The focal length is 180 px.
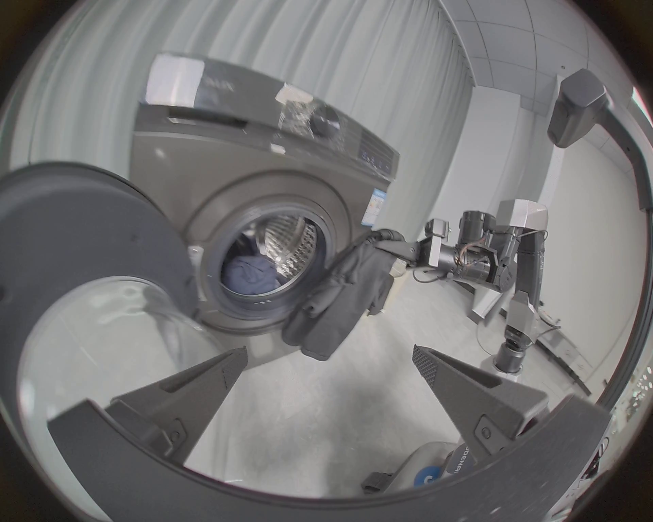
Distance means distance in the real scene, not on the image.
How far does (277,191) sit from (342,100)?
87.3 centimetres

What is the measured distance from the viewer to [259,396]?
50.5cm

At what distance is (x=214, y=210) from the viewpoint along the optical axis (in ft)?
0.86

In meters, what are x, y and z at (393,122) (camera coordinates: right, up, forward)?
(0.473, 0.976, 1.000)

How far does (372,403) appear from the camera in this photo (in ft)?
1.94

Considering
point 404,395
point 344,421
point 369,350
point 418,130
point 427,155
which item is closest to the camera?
point 344,421

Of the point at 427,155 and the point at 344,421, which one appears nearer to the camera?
the point at 344,421

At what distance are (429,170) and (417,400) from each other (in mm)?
2012

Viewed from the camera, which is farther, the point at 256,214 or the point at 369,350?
the point at 369,350

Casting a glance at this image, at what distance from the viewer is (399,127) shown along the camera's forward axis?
41.67 inches

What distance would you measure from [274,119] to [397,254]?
0.29 m

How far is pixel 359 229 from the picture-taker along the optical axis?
0.51 metres

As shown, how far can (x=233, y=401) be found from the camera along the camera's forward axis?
0.46 m

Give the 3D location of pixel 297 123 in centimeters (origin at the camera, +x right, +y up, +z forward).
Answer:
(-4.7, 22.6, 24.6)

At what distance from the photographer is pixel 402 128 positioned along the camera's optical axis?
107.7cm

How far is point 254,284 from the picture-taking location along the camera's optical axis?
57.1 centimetres

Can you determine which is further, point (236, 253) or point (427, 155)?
point (427, 155)

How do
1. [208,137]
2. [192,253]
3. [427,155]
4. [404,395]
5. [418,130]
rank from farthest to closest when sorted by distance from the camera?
[427,155], [418,130], [404,395], [192,253], [208,137]

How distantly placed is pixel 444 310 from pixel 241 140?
1.91m

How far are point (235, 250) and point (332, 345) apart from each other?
0.49m

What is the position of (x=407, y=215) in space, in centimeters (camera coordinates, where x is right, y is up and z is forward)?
(91.4, 50.2, 185.0)

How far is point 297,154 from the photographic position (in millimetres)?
283

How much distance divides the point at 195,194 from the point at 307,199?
21.5 centimetres
